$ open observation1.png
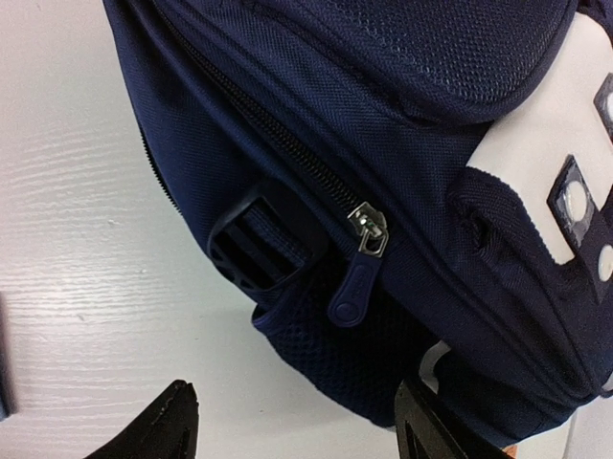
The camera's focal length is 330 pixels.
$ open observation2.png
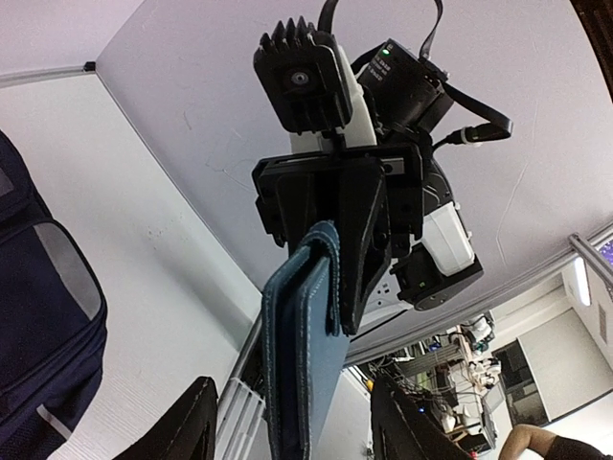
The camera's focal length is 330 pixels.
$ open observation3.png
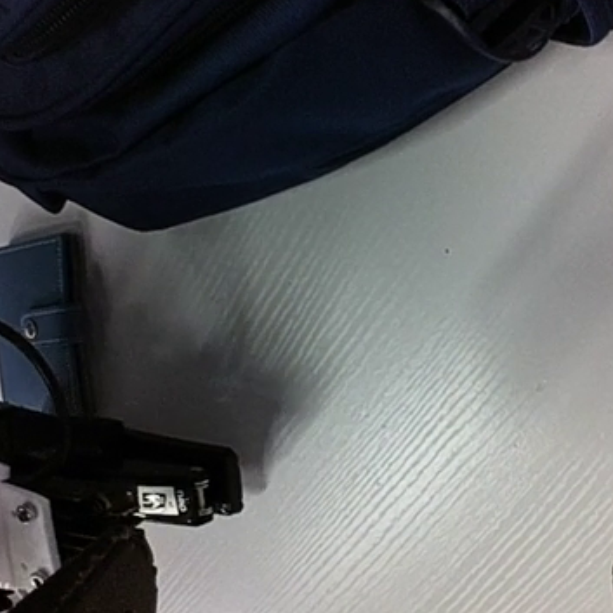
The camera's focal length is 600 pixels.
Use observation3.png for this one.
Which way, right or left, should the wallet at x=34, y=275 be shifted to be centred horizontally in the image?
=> right
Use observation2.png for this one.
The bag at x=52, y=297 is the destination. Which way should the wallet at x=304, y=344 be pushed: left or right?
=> left
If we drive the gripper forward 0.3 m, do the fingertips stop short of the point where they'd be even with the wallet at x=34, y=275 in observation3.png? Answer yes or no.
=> No
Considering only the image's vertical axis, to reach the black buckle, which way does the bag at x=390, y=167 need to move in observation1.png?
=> down
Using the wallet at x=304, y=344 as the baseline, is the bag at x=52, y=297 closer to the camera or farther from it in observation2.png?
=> farther
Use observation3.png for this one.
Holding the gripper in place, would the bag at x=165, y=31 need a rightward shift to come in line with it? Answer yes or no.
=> Yes
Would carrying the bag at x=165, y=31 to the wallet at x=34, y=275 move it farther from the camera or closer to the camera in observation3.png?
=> farther
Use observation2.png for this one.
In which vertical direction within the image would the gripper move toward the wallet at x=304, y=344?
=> up
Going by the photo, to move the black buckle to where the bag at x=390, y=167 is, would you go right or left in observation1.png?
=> right
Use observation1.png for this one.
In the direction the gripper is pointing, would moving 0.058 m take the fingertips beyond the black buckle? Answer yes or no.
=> Yes
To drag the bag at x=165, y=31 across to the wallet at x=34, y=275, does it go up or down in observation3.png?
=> down
